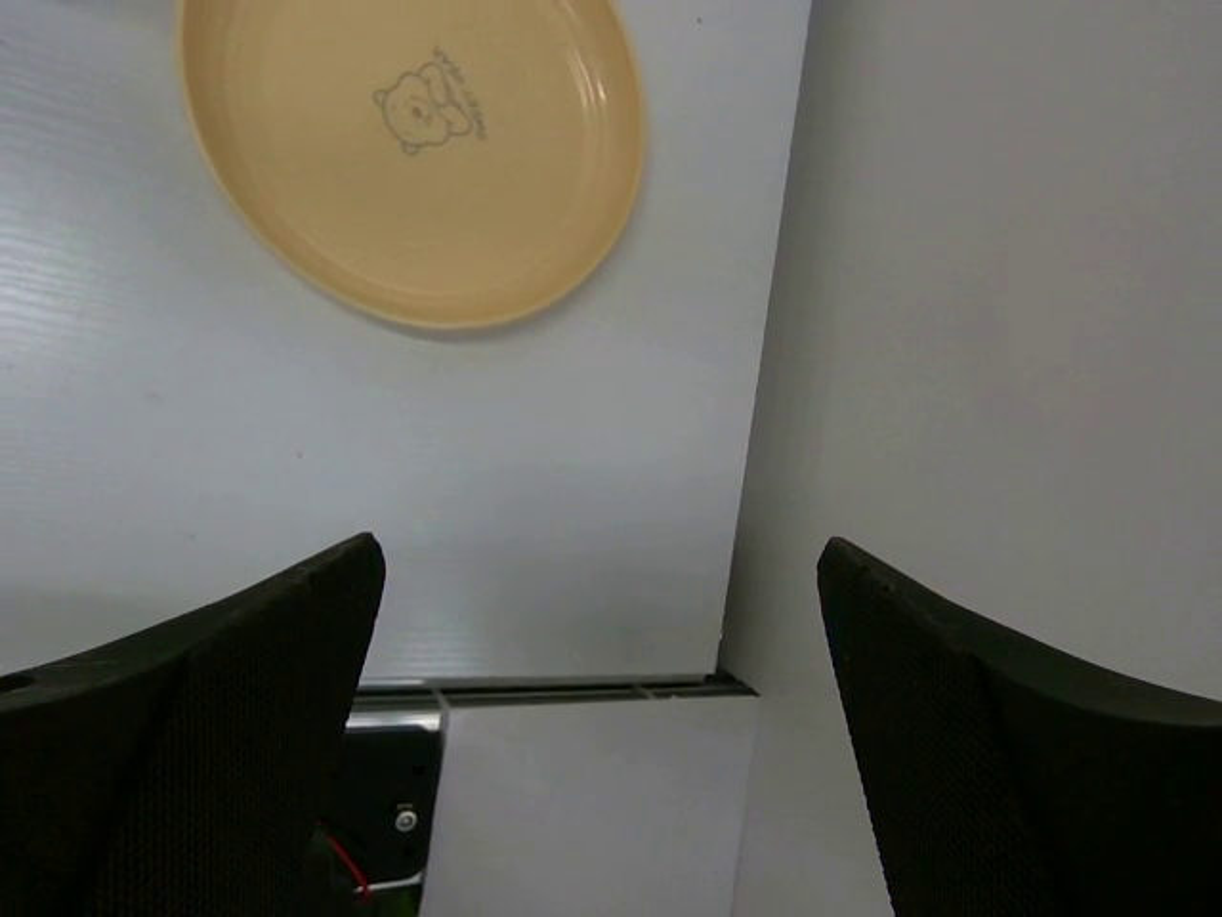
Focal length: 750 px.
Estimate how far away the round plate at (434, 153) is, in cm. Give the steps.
Physical size ≈ 19.2 cm
Edge pixels: (210, 164), (642, 164)
Size in pixels = 642 - 210 = 432 px
Distance from the camera = focal length × physical size / size in pixels = 750 × 19.2 / 432 = 33.3 cm
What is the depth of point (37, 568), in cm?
29.1
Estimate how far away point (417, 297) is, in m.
0.342
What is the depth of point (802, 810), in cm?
41.3
